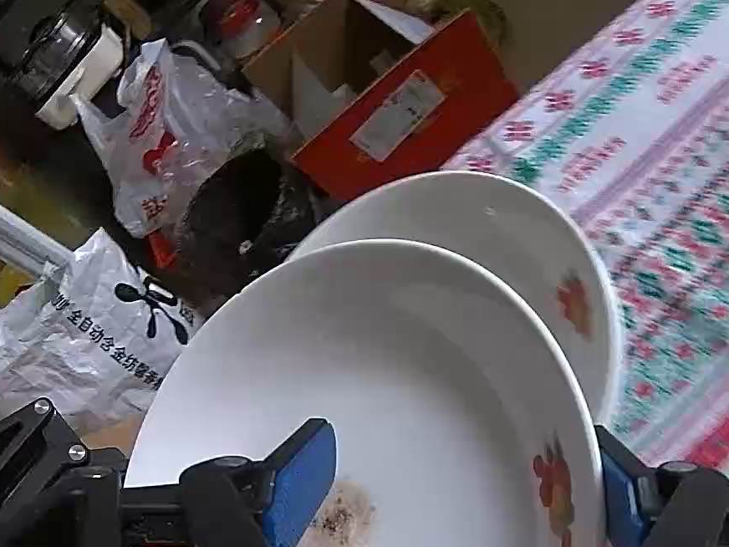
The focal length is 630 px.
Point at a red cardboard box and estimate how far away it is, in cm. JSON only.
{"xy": [406, 112], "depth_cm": 80.3}
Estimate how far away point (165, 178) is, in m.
1.118
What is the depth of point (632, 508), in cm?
9.8
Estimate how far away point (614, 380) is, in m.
0.201
